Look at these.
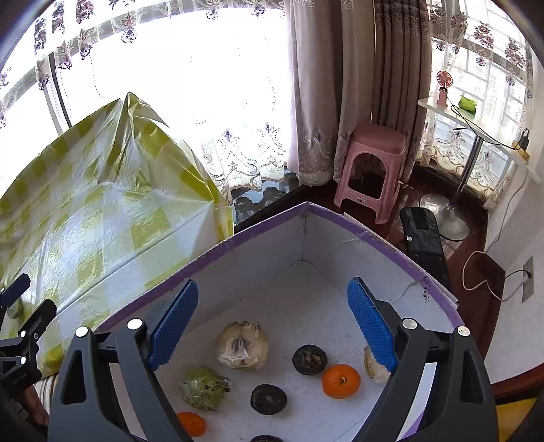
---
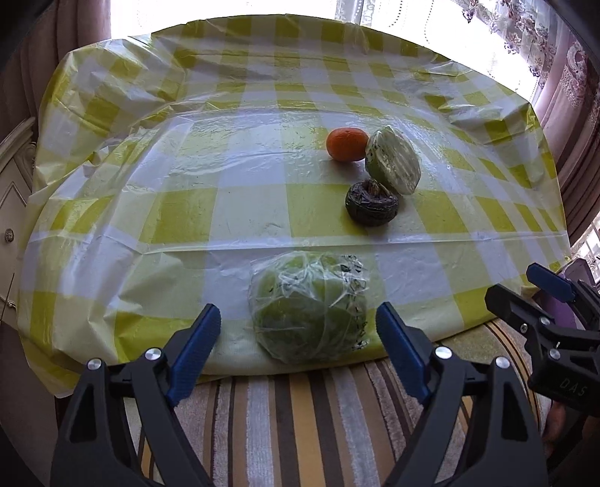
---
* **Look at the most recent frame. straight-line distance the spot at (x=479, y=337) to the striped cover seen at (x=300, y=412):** 5.3 in
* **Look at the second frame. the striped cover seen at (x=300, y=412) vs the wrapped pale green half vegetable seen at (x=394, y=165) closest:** the striped cover
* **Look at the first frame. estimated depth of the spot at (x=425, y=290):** 6.4 in
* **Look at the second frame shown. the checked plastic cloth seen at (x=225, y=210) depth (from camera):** 6.6 in
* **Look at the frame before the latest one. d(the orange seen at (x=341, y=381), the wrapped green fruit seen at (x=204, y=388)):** 6.1 in
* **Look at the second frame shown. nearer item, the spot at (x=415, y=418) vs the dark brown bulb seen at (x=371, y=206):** the spot at (x=415, y=418)
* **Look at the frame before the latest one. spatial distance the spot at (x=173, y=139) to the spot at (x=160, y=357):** 11.4 in
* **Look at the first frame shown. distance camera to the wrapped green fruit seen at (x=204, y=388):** 7.1 in
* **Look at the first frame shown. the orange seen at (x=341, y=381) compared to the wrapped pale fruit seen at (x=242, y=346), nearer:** the orange
